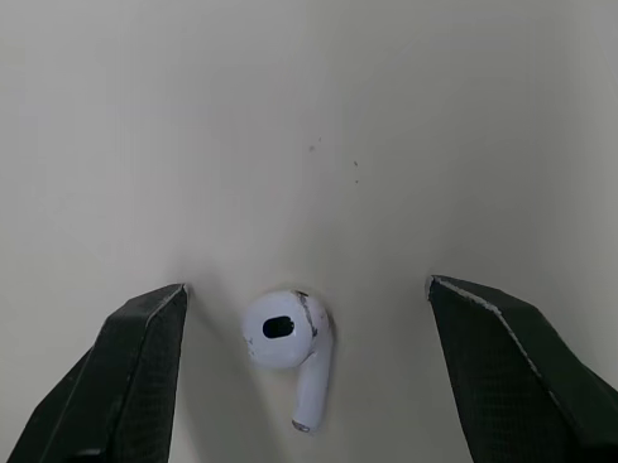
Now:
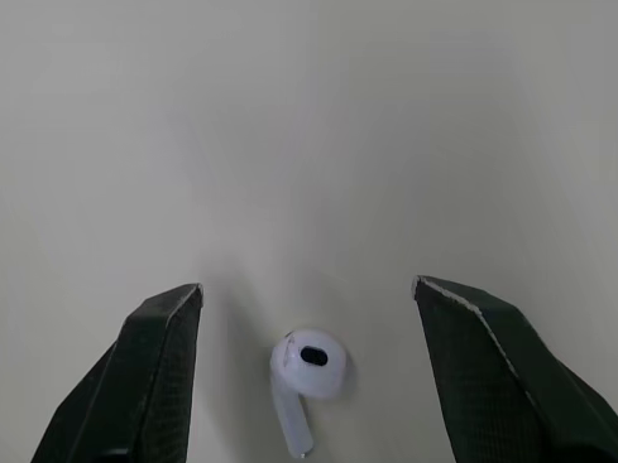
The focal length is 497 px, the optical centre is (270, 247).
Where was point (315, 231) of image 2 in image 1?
[289, 128]
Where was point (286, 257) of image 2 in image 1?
[250, 156]
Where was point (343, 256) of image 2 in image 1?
[318, 163]
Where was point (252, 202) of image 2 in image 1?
[217, 82]
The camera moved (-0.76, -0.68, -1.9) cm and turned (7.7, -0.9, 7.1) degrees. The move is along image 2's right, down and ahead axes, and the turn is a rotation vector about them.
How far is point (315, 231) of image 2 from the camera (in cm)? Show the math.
Match in image 1: (289, 128)
Lens distortion: small
With the camera's turn undone = (289, 128) rotated by (-7.7, 0.9, -7.1) degrees = (286, 195)
Disparity in y = 195 - 231 = -36 px
Pixels from centre = 195 - 247 = -52 px
Depth = (focal length × move down - pixels from centre × move ahead) / disparity = (497 × (-0.68) - (-52) × (-1.9)) / (-36) = (-337.96 - 98.8) / (-36) = -436.76 / (-36) = 12.1 cm
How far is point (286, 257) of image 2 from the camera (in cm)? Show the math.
Match in image 1: (250, 156)
Lens distortion: small
With the camera's turn undone = (250, 156) rotated by (-7.7, 0.9, -7.1) degrees = (251, 226)
Disparity in x = 251 - 286 = -35 px
Pixels from centre = 251 - 270 = -19 px
Depth = (focal length × move right - pixels from centre × move ahead) / disparity = (497 × (-0.76) - (-19) × (-1.9)) / (-35) = (-377.72 - 36.1) / (-35) = -413.82 / (-35) = 11.8 cm
